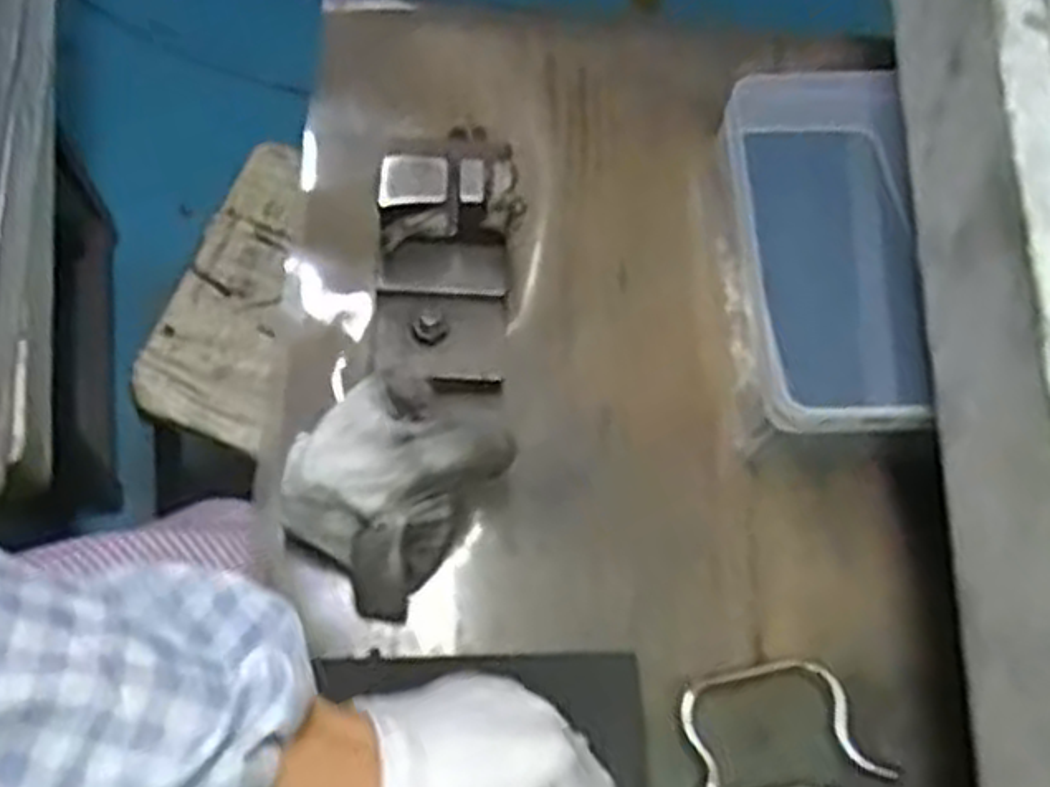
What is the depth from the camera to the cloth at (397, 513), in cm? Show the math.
Edge pixels: (495, 421), (361, 616)
Actual size parallel to the image plane ≈ 10.2 cm
Apparent size = sqrt((495 - 361)^2 + (616 - 421)^2) = 237 px
Focal length ≈ 1190 px
Depth = focal length * actual size / apparent size = 1190 * 10.2 / 237 = 51.2 cm
